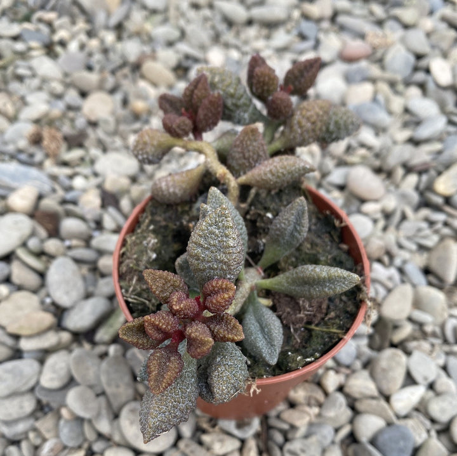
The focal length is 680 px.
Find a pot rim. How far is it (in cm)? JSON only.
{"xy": [348, 238], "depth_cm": 23.2}
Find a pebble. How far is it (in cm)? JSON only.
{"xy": [65, 282], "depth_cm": 27.5}
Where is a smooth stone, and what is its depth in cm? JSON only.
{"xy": [117, 381], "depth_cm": 25.7}
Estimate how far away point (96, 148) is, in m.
0.33
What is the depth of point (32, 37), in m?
0.35
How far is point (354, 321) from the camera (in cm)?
21.5
